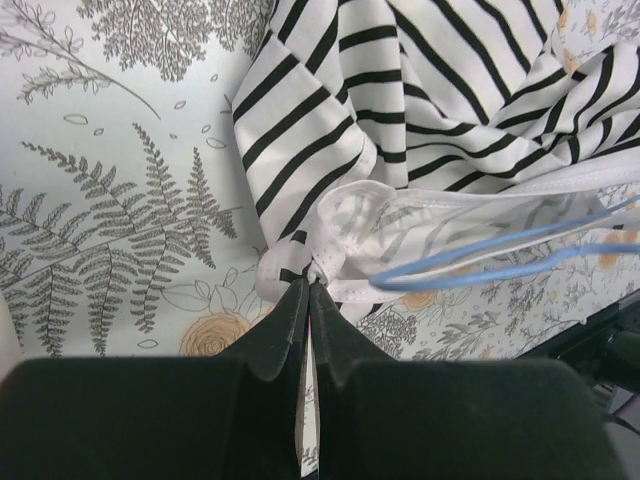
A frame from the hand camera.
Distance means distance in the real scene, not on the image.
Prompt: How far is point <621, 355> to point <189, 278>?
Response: approx 44.4cm

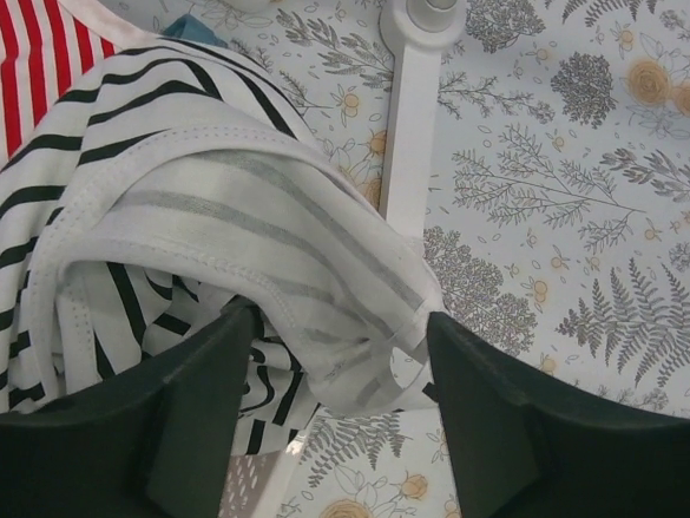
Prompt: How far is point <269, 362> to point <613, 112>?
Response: approx 35.6cm

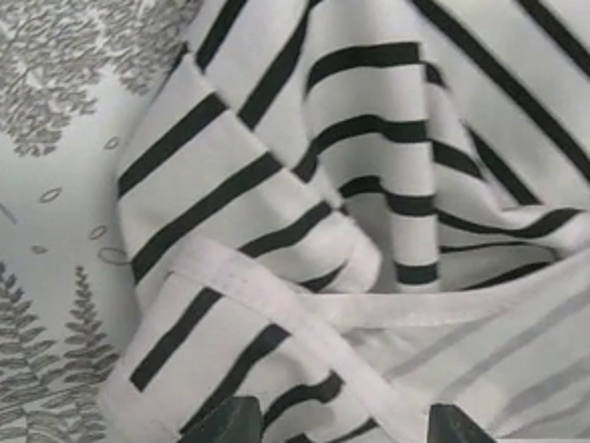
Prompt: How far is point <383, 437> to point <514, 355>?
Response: approx 4.6cm

